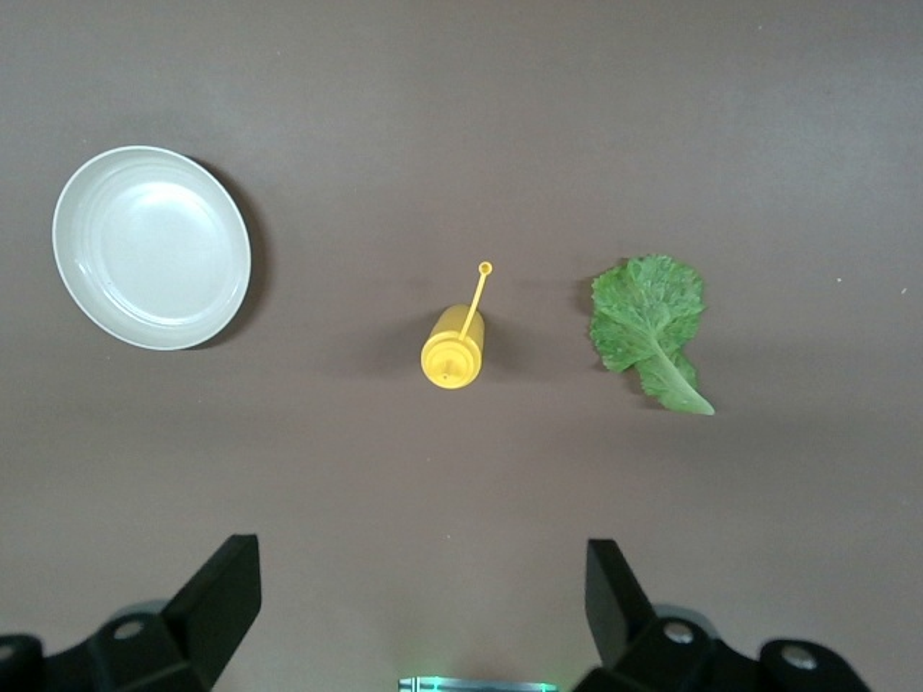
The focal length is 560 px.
[INFO] planar gripper move to the green lettuce leaf: Right: 19.4 centimeters and up: 5.7 centimeters.
[INFO] end effector tip to the yellow squeeze bottle distance: 26.8 centimeters.
[INFO] jaw tips to the green lettuce leaf forward along the gripper's pointing direction: 38.6 centimeters.
